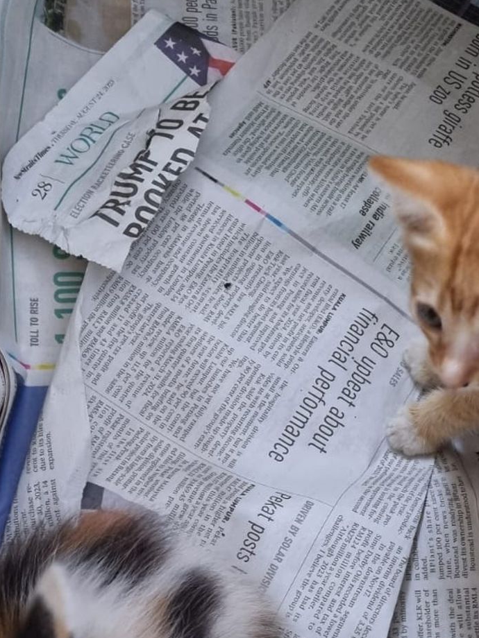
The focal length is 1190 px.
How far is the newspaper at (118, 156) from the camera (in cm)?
49.1
